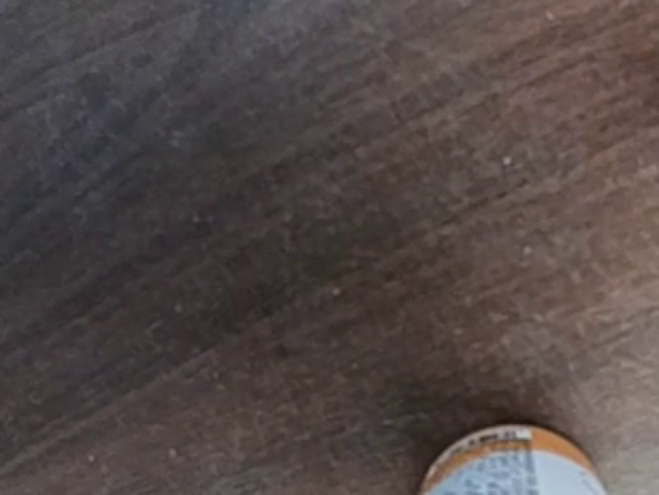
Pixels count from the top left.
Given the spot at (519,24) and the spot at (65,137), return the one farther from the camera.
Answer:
spot at (65,137)
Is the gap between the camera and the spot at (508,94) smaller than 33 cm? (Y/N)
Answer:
Y
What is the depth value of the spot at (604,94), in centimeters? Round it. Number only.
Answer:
19
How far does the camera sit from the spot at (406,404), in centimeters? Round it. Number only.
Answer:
19
